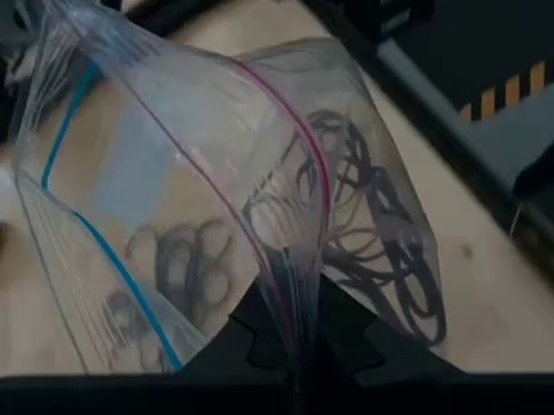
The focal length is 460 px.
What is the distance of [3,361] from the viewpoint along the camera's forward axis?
37.4 cm

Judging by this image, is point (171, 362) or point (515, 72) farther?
point (515, 72)

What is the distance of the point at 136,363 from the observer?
0.307m

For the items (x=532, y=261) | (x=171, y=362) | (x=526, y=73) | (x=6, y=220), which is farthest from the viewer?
(x=526, y=73)

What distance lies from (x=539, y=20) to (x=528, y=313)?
1.178 meters

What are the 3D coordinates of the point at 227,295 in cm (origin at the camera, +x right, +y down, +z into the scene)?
(-3.3, 5.8, 30.0)

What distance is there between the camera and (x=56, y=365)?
0.353 meters

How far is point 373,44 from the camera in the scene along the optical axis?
0.397 m

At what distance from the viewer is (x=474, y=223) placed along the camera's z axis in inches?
11.50

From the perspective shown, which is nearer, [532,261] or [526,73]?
[532,261]

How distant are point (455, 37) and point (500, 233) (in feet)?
3.669

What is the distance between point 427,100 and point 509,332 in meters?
0.178

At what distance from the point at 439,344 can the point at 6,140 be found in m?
0.530

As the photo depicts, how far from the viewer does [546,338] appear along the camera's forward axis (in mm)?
249

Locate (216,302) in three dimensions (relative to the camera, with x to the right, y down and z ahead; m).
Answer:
(-0.040, 0.063, 0.301)

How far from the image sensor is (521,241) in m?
0.261

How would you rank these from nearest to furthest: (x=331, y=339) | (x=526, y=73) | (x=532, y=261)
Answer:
(x=331, y=339) < (x=532, y=261) < (x=526, y=73)

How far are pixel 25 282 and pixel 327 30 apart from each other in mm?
367

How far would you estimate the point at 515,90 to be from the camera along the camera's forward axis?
1.095 meters

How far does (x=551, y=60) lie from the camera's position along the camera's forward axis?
1099mm

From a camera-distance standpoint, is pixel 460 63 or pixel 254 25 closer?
pixel 254 25

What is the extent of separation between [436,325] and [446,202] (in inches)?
3.31

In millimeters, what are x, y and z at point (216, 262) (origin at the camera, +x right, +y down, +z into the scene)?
(-41, 38, 309)
